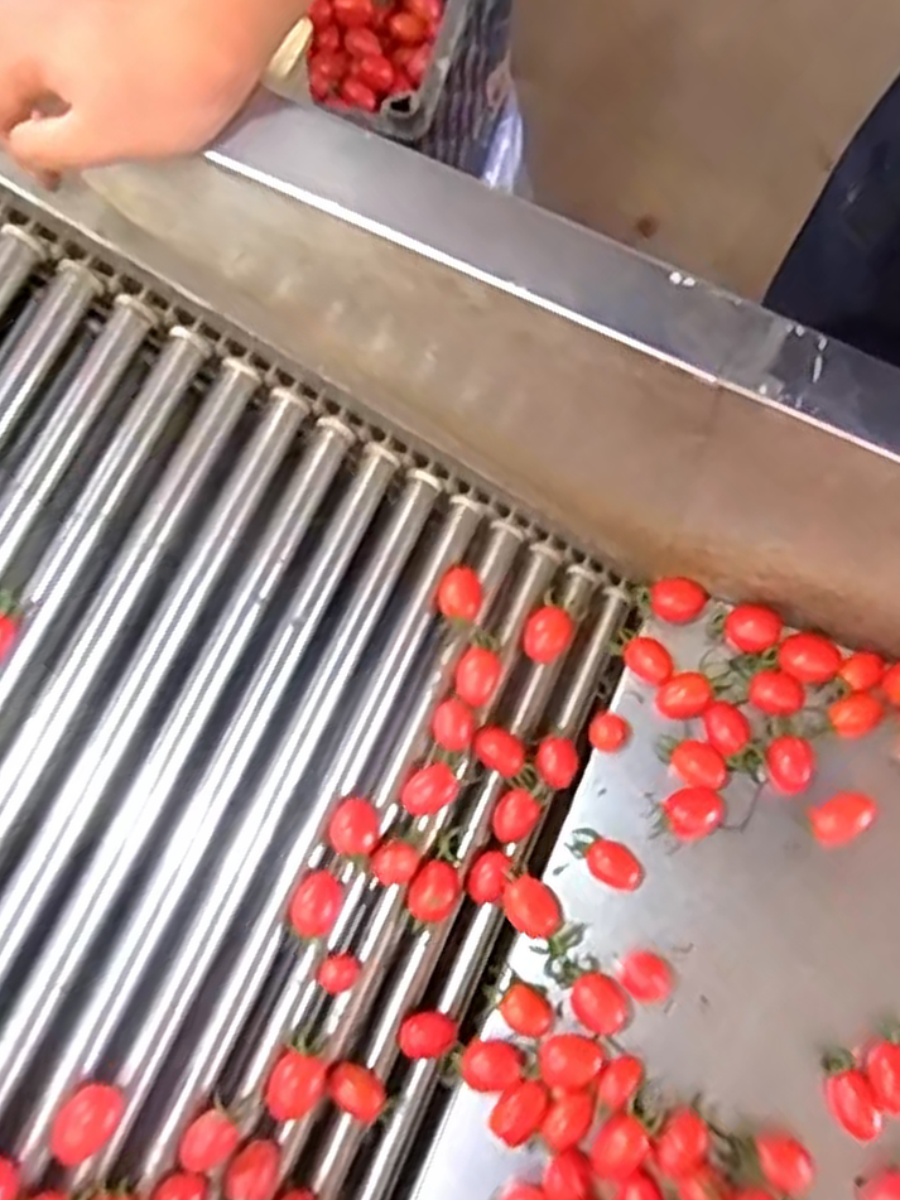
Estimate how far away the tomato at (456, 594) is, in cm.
60.4
